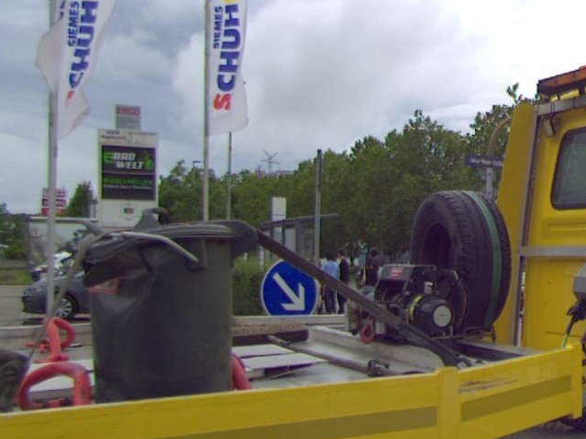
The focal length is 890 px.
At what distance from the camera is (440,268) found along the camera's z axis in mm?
3315

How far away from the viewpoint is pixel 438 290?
3408 millimetres

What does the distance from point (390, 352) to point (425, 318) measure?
0.58m

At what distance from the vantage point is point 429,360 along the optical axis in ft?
9.09

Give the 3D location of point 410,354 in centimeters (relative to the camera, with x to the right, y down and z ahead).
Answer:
(38, 43, 297)

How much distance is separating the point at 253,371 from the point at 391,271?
670 mm

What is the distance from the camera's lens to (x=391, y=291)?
10.7 ft

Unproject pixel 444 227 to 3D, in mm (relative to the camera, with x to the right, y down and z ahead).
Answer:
(572, 27, 3408)

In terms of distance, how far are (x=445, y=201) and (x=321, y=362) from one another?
80 cm

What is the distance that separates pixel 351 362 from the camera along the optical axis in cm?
286

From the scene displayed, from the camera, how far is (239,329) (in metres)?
3.84

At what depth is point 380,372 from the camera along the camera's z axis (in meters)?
3.02

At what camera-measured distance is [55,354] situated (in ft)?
8.89

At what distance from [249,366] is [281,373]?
0.54ft

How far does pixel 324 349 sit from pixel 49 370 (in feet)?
3.18

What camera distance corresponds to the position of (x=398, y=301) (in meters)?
3.19

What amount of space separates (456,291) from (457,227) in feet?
0.78

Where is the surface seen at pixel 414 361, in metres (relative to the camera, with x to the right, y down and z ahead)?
(0.35, 0.40, 2.61)
